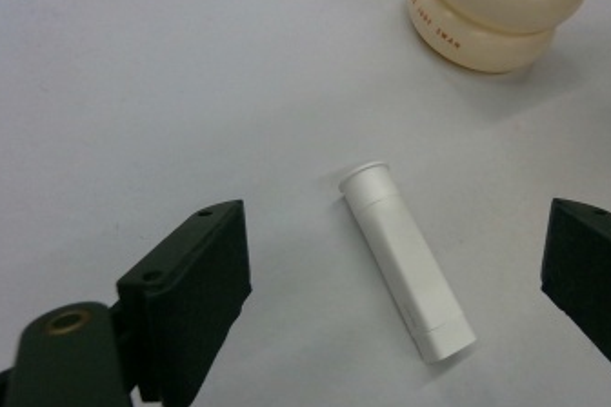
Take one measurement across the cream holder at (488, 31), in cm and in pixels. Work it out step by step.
Actual span ≈ 8.7 cm
Edges: (413, 24), (559, 24)
Apparent span = 559 − 413 = 146 px
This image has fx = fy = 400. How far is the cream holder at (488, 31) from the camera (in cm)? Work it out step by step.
Distance from the camera = focal length × actual span / apparent span = 400 × 8.7 / 146 = 23.8 cm
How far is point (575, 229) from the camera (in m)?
0.09
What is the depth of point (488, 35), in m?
0.23
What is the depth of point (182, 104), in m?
0.21
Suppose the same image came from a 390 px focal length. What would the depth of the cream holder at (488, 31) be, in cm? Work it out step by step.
Distance from the camera = focal length × actual span / apparent span = 390 × 8.7 / 146 = 23.2 cm
